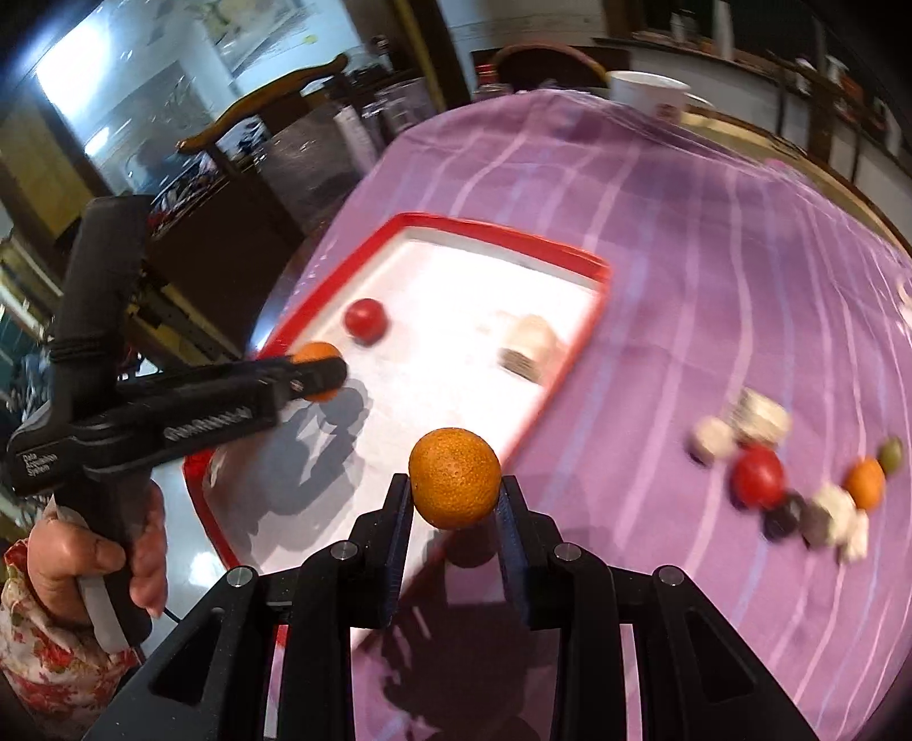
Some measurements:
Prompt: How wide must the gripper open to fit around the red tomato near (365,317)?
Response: 3.1 centimeters

